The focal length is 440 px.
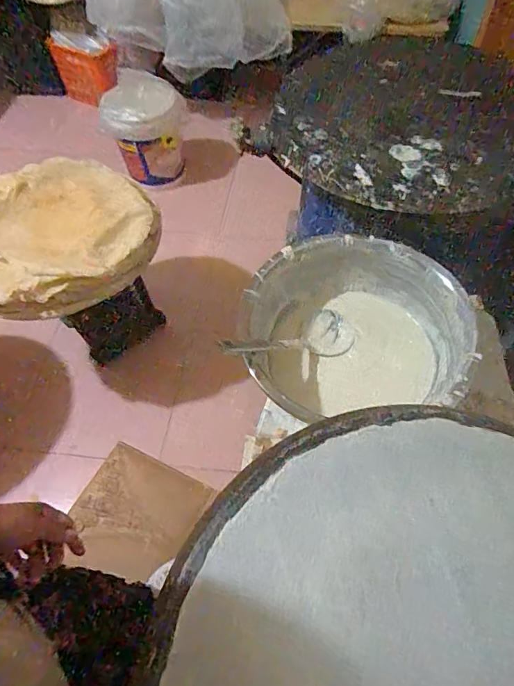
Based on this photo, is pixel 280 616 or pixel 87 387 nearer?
pixel 280 616

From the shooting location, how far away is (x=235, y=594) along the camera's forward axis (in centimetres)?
41.7

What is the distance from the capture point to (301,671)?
0.386 meters

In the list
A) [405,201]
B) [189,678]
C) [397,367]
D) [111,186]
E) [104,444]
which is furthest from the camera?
[104,444]

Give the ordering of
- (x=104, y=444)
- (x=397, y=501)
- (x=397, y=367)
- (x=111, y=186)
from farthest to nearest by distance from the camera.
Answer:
(x=104, y=444) → (x=111, y=186) → (x=397, y=367) → (x=397, y=501)

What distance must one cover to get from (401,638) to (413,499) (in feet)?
0.402

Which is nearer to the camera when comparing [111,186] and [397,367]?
[397,367]

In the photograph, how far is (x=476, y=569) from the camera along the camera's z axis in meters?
0.396

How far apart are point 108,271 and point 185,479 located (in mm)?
644

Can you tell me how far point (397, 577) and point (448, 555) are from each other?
0.053 meters

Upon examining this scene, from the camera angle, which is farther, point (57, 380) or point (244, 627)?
point (57, 380)

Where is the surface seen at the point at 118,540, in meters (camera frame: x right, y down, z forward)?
(-0.372, 0.536, 1.227)

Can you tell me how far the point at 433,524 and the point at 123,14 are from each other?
2.185m

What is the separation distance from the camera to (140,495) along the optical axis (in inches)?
51.54

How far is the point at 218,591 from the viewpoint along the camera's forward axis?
419mm

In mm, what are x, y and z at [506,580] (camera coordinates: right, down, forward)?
(232, 219, 389)

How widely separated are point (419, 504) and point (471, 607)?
0.316 feet

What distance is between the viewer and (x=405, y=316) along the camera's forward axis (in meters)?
0.887

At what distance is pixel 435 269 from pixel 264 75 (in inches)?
50.36

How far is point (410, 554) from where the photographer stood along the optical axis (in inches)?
16.27

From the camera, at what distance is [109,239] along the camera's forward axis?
1152 mm

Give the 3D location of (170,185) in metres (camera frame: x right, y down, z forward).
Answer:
(-0.377, -0.701, 1.979)

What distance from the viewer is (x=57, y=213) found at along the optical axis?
118.7 centimetres
